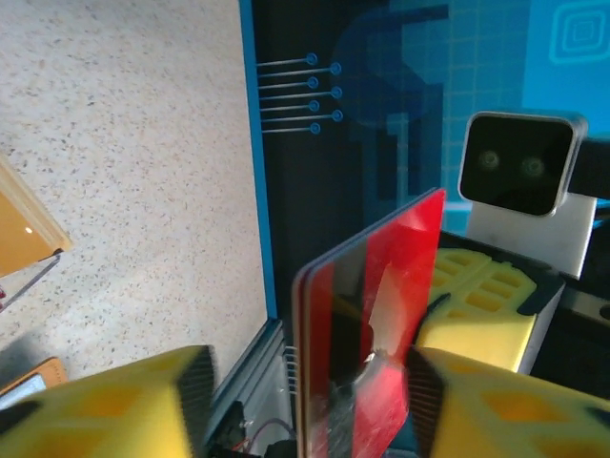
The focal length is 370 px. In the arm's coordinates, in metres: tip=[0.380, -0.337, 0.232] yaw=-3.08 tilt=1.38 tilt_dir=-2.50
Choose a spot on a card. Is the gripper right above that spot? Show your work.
Card: at (376, 324)
Spot straight below the gripper: (310, 364)
Gap right in the picture ≈ -0.002 m
Gap up in the picture ≈ 0.011 m
Picture right, in the arm's axes = (cos(yaw), sin(yaw)) = (cos(-3.08), sin(-3.08)) = (-0.998, -0.062)
Picture up, in the arm's axes = (-sin(yaw), cos(yaw)) = (0.062, -0.998)
Move = gap right * picture right + gap up * picture up = -0.002 * (-0.998, -0.062) + 0.011 * (0.062, -0.998) = (0.003, -0.011) m
Goal = tip + move = (0.380, -0.337) + (0.003, -0.011) = (0.383, -0.348) m
Length of the move = sqrt(0.003^2 + (-0.011)^2) = 0.011 m
Lined up (within 0.02 m)? 0.011 < 0.02, so yes
